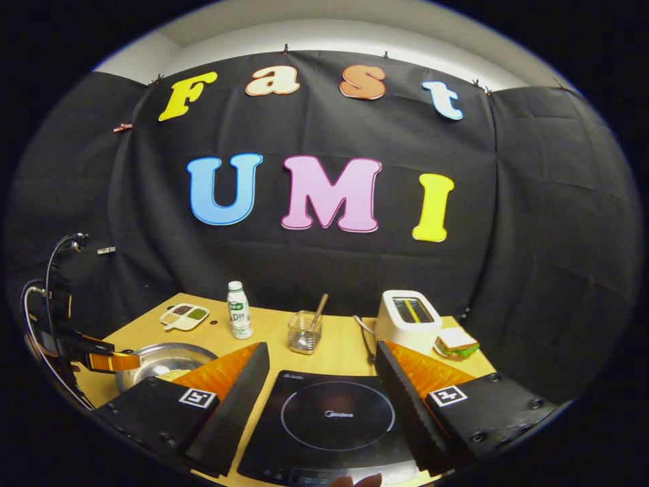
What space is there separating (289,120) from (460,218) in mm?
879

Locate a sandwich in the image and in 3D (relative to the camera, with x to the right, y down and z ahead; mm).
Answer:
(455, 343), at (356, 305, 451)

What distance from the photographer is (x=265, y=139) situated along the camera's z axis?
758 millimetres

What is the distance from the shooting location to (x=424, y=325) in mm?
413

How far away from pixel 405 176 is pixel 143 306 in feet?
4.84

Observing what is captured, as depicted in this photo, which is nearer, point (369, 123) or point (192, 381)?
point (192, 381)

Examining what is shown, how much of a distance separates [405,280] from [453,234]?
324 mm

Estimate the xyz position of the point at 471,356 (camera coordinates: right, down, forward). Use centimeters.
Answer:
(42.2, 36.1, 43.1)

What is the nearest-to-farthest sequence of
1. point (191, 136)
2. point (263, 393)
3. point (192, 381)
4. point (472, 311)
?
point (192, 381) < point (263, 393) < point (191, 136) < point (472, 311)

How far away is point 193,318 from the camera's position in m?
0.62

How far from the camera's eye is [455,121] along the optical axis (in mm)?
765

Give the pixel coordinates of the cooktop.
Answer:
[334,419]

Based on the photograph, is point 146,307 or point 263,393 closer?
point 263,393

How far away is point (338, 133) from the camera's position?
2.528ft

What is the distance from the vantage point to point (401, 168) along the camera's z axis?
804mm

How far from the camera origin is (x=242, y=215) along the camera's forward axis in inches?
32.01

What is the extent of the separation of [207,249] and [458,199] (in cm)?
113.4

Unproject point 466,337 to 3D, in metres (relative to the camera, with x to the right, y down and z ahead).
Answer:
(0.409, 0.300, 0.469)

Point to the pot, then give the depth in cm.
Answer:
(159, 357), 35.1 cm

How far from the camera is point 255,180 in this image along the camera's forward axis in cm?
78.6
